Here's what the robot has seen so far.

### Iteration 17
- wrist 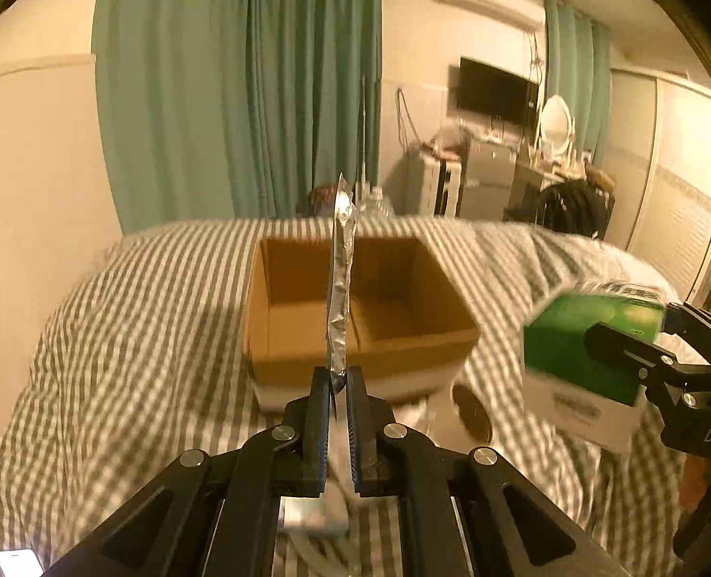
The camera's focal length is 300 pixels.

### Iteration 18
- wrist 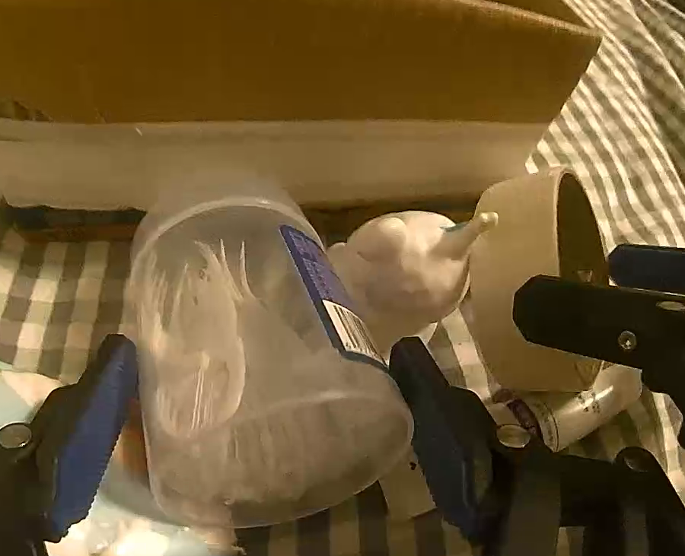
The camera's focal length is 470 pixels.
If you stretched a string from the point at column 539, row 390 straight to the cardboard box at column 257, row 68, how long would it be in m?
0.13 m

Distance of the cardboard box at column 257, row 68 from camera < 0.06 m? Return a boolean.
false

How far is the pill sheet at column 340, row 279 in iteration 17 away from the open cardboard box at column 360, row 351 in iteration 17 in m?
0.14 m

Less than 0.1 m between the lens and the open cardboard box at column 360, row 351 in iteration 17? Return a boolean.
false

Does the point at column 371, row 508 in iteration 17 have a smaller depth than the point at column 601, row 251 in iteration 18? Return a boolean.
false

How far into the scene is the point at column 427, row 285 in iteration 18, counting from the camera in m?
0.13 m

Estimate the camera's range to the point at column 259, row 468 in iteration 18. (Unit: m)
0.09 m

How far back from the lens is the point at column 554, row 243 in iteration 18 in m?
0.13 m

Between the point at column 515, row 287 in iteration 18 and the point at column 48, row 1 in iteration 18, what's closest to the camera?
the point at column 48, row 1 in iteration 18

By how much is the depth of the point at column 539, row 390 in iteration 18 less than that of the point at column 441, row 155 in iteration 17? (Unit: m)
1.56 m

